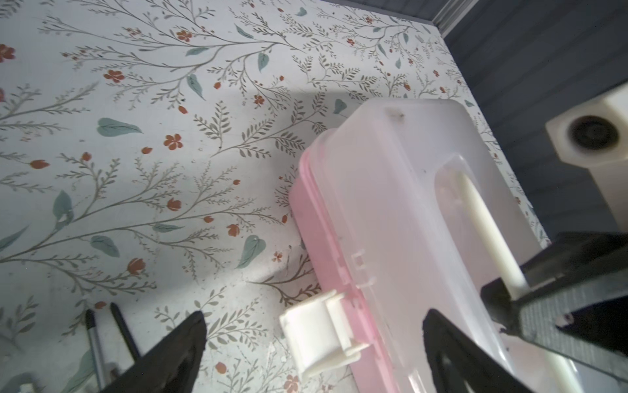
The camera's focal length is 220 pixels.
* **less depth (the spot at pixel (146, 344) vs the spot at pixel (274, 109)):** the spot at pixel (146, 344)
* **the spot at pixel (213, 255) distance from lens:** 20.0 cm
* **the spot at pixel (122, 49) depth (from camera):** 22.4 cm
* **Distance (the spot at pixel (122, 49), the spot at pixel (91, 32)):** 2.8 cm
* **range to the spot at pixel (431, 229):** 11.8 cm
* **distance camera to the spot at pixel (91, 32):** 21.8 cm
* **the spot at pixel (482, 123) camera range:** 48.2 cm
